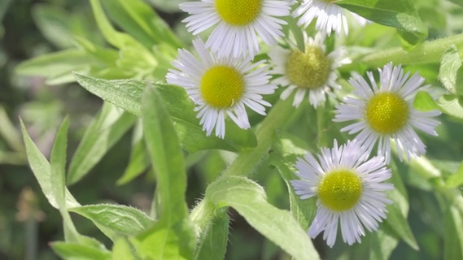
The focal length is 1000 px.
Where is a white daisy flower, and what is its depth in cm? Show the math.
Pixel: (221, 87)
Endpoints: (172, 64), (269, 106)
Span in pixels = √((269 − 172)² + (106 − 64)²) = 106 px
Physical span ≈ 1.7 cm
Depth = focal length × physical span / span in pixels = 1000 × 1.7 / 106 = 16.0 cm
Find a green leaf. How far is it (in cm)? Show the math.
Pixel: (174, 108)
Endpoints: (78, 74), (254, 145)
Span in pixels = √((254 − 78)² + (145 − 74)²) = 190 px
Physical span ≈ 3.0 cm
Depth = focal length × physical span / span in pixels = 1000 × 3.0 / 190 = 15.8 cm
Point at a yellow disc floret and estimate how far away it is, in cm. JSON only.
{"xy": [238, 2], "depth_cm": 15.9}
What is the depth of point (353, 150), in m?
0.157
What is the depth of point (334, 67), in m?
0.172
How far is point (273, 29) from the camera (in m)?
0.155
